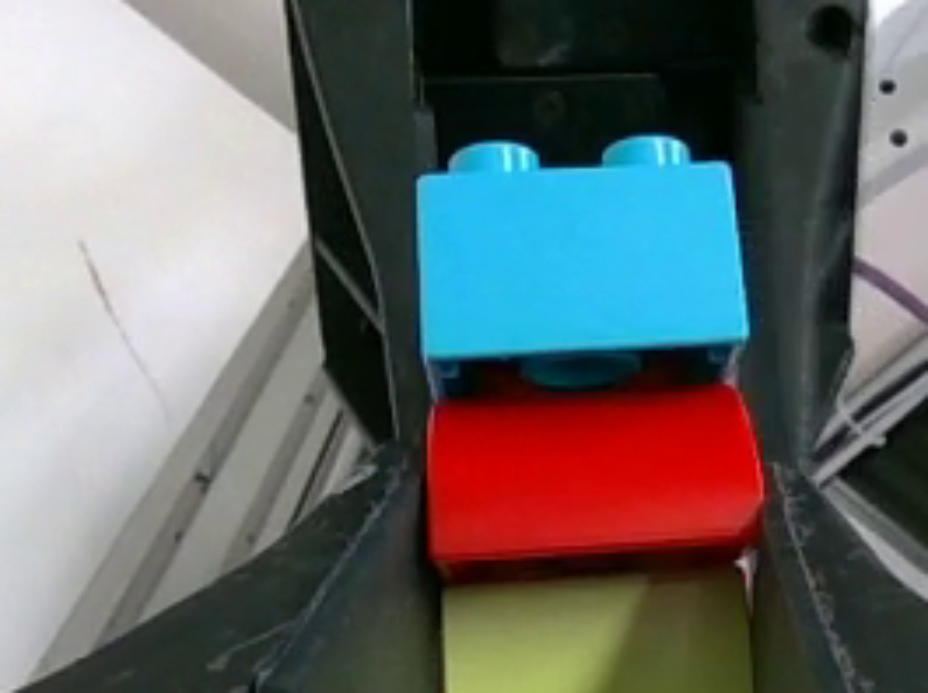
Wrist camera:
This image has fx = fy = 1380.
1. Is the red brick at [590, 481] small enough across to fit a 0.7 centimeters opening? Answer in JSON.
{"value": false}
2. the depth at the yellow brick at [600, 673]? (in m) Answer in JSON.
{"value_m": 0.140}
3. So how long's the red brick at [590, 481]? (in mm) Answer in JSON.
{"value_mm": 33}
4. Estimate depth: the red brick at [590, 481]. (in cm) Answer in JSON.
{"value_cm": 13.5}
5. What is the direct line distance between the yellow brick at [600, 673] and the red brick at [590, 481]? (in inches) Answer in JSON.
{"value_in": 0.8}
